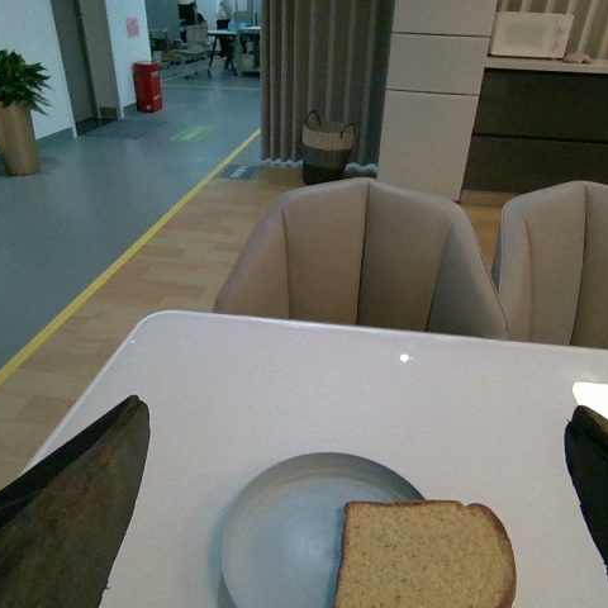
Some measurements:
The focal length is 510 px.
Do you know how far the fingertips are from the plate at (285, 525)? 0.415 metres, roughly.
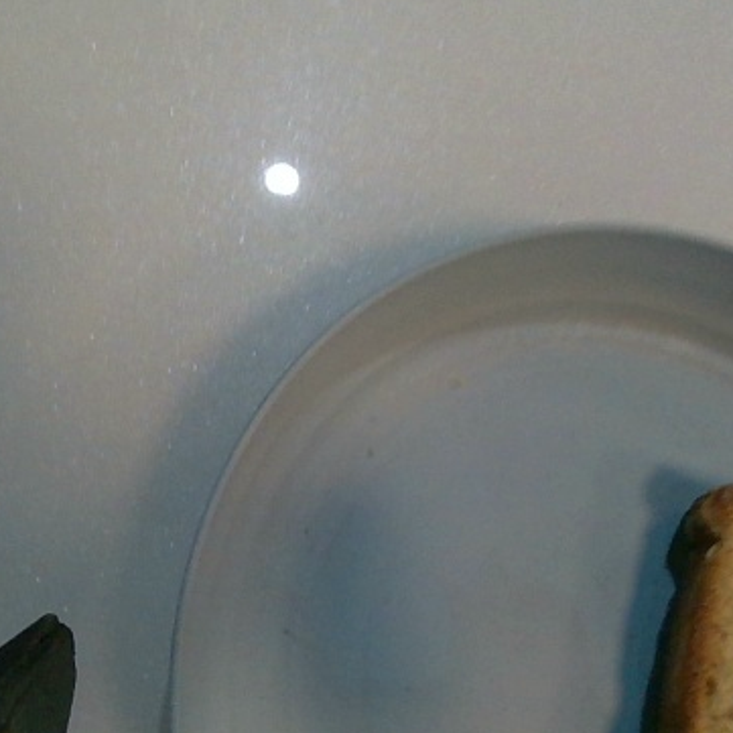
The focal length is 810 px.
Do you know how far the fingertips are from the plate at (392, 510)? 0.082 metres, roughly.
